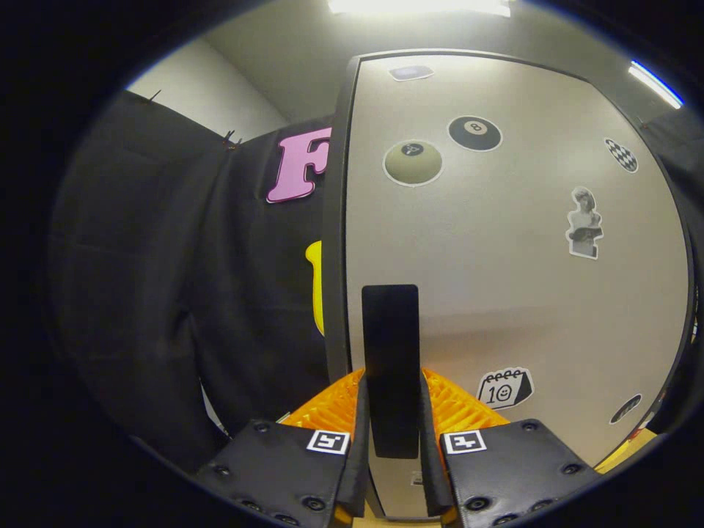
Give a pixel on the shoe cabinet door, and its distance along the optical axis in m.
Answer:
(510, 279), 0.132 m

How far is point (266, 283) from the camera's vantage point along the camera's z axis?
2.381 ft

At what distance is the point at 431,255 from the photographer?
15.1cm

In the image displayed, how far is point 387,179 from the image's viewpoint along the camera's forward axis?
16.9cm

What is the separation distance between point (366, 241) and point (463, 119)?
0.152 metres

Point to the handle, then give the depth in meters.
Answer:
(390, 345), 0.117 meters

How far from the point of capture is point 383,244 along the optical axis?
16.2 cm

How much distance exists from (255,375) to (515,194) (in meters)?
0.821

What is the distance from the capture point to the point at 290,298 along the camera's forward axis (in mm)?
686

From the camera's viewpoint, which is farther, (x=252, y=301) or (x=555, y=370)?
(x=252, y=301)

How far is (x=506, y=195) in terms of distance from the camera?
13.9cm

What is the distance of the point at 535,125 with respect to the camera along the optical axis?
133 millimetres

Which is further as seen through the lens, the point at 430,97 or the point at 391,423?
the point at 430,97

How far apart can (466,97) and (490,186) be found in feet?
0.409

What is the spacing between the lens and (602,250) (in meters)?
0.106

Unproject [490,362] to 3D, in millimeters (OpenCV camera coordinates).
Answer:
(90, 77, 129)

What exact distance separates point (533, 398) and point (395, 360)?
122 millimetres

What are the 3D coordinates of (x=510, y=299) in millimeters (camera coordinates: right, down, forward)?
(102, 26, 130)

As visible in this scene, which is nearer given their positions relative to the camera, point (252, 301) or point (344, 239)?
point (344, 239)

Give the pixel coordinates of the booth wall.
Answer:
(173, 279)
